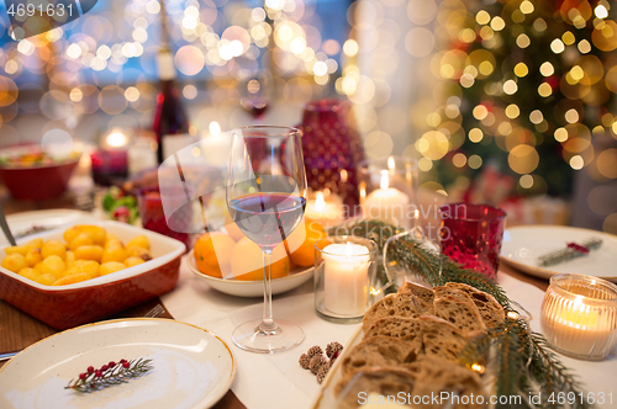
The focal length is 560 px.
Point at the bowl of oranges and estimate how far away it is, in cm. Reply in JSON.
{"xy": [247, 260], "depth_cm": 62.1}
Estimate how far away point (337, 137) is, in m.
0.856
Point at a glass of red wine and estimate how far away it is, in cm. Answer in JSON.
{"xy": [267, 217], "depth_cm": 52.4}
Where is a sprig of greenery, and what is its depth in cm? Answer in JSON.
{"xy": [110, 376], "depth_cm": 49.0}
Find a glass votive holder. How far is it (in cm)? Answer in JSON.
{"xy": [344, 277], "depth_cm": 59.1}
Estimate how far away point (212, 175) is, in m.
0.816
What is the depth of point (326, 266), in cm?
60.7
